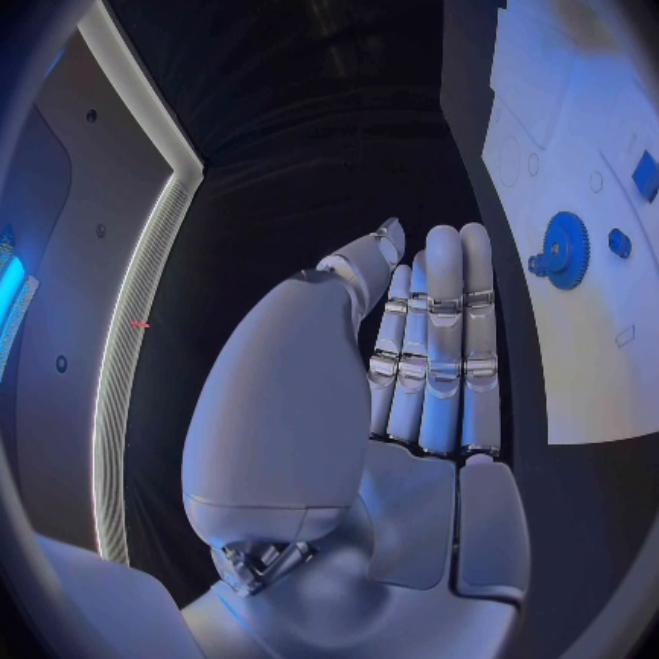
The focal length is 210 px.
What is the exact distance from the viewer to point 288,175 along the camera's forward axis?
3.204 feet

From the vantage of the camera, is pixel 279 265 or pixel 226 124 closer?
pixel 279 265

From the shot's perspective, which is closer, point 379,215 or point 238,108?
point 379,215

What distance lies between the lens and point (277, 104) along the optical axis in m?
1.029

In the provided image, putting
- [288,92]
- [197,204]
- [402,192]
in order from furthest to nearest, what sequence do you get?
1. [197,204]
2. [288,92]
3. [402,192]

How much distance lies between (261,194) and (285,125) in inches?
20.44

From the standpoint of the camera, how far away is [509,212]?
20.9 centimetres

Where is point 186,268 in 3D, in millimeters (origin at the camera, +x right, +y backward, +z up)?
(-886, -1084, 289)

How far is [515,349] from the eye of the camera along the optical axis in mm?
228

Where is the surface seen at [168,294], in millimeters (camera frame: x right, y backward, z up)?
(-1045, -1102, 169)

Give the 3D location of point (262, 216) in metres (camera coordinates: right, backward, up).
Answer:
(-0.345, -0.958, 0.452)

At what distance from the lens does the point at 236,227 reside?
1.007m

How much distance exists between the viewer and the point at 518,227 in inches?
7.57

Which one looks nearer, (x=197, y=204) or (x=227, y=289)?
(x=227, y=289)

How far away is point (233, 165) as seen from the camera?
3.983 feet

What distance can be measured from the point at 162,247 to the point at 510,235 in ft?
5.907

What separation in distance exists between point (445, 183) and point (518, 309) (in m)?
0.692

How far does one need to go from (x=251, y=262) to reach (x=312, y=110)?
89.7cm

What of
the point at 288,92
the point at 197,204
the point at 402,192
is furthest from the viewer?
the point at 197,204

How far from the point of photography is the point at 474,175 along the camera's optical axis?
0.305 metres

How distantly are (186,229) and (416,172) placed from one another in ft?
4.851

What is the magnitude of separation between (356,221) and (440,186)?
1.239 ft

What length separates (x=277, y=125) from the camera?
112.6cm
